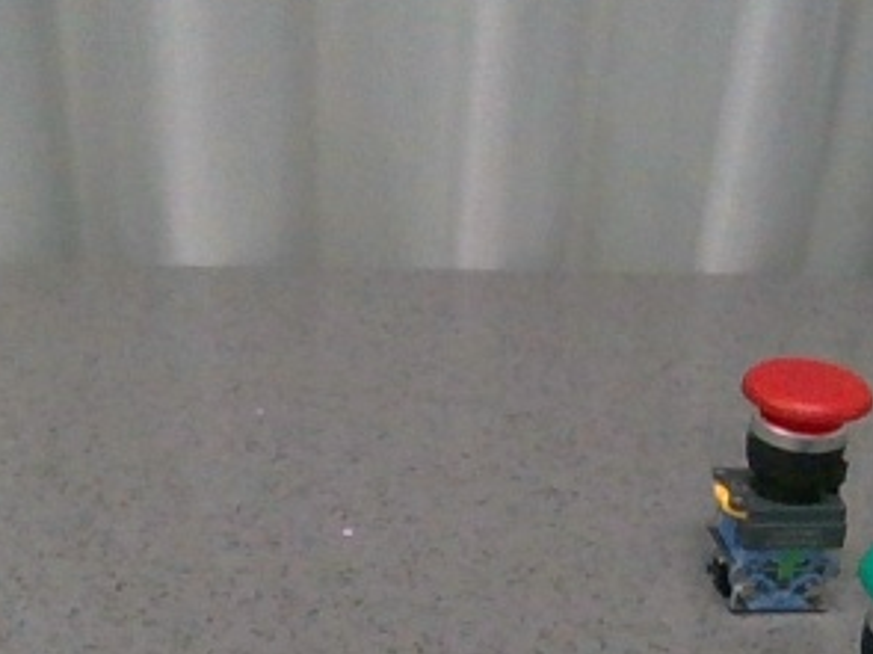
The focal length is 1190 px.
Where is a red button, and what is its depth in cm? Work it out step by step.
Location: (800, 395)
Edge pixels: (744, 395), (871, 395)
Span in the image = 871 - 744 = 127 px
Actual span ≈ 3.7 cm
Depth = focal length · actual span / span in the image = 1190 · 3.7 / 127 = 34.7 cm
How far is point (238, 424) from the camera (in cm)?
49.8
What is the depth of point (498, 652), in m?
0.363
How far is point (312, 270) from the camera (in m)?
0.674
